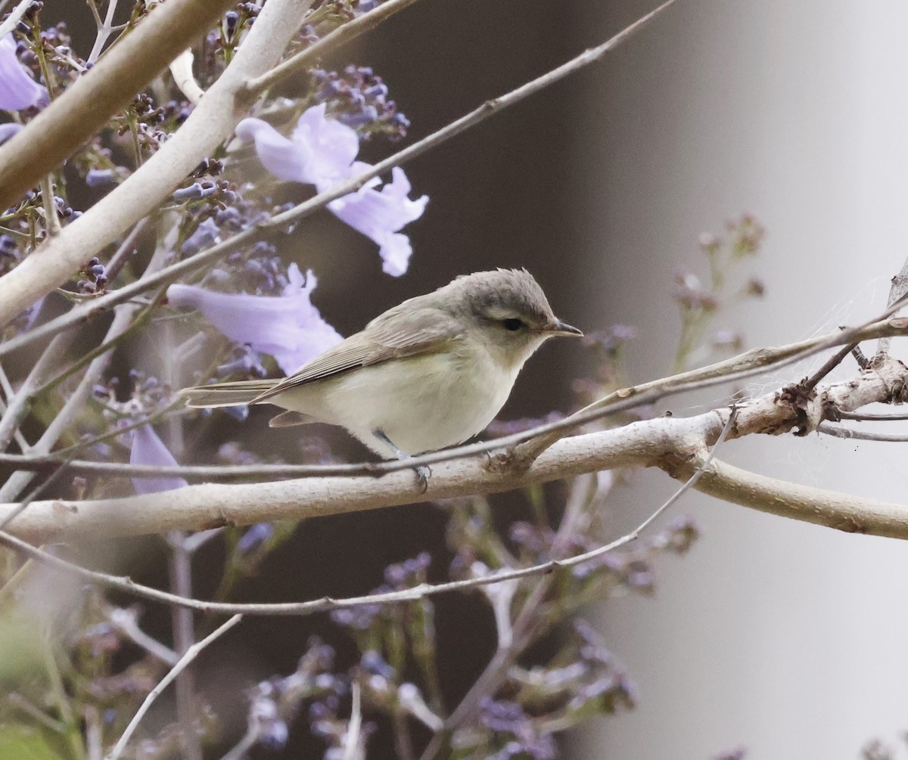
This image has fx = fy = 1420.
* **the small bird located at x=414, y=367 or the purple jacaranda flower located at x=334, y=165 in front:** The purple jacaranda flower.
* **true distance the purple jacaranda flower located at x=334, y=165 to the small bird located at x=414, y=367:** 12.2 centimetres.
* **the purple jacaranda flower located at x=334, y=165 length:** 5.4 centimetres.
